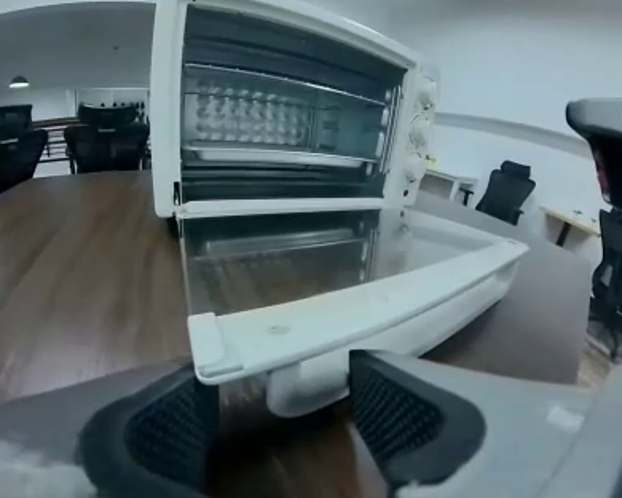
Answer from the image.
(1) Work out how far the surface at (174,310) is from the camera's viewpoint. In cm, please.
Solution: 14.5
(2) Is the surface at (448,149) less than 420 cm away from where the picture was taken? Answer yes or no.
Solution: Yes
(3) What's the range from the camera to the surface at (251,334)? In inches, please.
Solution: 3.1
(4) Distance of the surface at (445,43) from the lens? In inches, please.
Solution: 82.4
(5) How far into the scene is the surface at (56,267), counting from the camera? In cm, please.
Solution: 14.3
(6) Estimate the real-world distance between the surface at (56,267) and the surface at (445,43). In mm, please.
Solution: 3568
